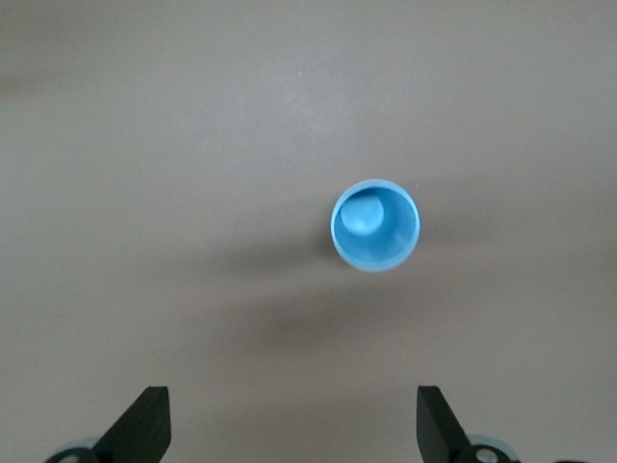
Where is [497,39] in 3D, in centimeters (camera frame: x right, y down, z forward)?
(20.7, -21.0, 45.3)

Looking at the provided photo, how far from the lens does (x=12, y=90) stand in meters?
0.462

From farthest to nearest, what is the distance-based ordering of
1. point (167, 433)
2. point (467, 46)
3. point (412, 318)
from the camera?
point (412, 318) → point (467, 46) → point (167, 433)

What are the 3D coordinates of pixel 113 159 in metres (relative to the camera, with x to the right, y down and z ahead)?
(-0.217, -0.080, 0.474)

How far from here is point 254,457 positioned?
1.754 feet

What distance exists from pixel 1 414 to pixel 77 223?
10.43 inches

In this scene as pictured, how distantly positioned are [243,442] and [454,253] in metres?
0.356

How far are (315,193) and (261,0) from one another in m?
0.212

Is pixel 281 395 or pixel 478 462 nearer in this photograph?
pixel 478 462

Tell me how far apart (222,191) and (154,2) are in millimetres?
209

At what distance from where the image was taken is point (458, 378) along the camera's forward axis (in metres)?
0.517

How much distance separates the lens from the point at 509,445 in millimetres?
532

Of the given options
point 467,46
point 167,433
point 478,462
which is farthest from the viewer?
point 467,46

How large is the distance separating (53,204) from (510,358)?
1.884 feet

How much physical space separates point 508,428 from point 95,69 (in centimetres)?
65.3

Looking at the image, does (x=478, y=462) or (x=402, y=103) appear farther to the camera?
(x=402, y=103)

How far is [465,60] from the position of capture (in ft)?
1.499

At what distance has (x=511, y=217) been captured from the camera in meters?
0.485

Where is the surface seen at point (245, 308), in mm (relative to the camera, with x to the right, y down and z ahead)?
(-75, 92, 503)

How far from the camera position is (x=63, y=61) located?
0.458m

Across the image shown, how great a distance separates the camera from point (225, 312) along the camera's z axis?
504mm

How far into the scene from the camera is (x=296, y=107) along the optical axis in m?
0.465
